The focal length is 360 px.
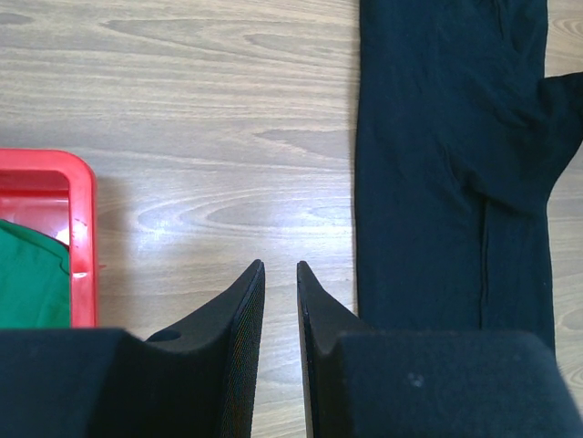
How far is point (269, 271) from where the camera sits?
32.7cm

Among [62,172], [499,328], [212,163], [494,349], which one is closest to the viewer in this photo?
[494,349]

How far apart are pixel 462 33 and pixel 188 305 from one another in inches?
16.37

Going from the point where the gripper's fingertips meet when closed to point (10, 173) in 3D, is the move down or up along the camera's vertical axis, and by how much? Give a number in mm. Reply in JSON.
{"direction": "up", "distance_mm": 49}

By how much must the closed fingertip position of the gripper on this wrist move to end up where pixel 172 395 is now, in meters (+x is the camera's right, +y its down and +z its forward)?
(-0.010, 0.005, -0.100)

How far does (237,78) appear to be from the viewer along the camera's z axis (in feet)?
1.083

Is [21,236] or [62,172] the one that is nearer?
[62,172]

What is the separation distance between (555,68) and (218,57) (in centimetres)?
42.9

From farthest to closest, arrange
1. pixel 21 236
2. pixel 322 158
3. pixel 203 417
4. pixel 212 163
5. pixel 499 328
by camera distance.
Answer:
pixel 499 328
pixel 322 158
pixel 212 163
pixel 21 236
pixel 203 417

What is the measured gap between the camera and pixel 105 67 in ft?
0.977

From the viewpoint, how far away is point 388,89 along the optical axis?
1.203 feet

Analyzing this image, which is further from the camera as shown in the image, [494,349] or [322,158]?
[322,158]

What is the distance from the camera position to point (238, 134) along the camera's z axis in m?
0.327

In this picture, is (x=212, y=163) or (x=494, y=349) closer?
(x=494, y=349)

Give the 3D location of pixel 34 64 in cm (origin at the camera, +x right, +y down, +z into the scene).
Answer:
(-20.8, -12.7, 28.3)

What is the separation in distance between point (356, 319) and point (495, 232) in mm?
376

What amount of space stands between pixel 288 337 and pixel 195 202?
0.488 feet

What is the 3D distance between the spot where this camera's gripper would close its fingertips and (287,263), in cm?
18.5

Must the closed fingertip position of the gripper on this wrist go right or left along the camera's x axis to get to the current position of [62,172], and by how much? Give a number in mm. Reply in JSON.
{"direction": "left", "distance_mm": 133}

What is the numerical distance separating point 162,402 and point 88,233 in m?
0.202

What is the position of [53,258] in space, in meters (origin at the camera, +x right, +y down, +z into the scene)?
(-0.180, 0.026, 0.265)

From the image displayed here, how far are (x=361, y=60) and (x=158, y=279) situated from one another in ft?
0.946

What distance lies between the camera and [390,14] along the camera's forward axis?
1.222 feet

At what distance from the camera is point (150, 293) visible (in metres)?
0.297

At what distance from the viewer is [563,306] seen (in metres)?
0.431

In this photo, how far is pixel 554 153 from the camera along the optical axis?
409mm

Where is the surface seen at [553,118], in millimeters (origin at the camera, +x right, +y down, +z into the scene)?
(304, -123, 413)
